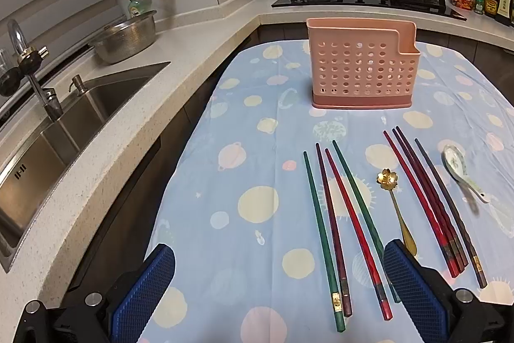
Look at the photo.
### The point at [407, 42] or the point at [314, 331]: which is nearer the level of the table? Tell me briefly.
The point at [314, 331] is lower.

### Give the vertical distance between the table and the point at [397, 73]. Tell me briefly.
Its height is 6.7cm.

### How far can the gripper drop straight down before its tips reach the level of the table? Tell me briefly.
The drop is 13.6cm.

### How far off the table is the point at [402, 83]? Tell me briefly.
Its height is 4.5cm.

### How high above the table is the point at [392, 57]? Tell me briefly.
Its height is 9.6cm.

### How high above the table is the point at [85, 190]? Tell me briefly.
Its height is 6.2cm.

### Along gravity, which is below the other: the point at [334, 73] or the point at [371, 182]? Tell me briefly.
The point at [371, 182] is lower.

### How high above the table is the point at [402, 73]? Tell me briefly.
Its height is 6.7cm.

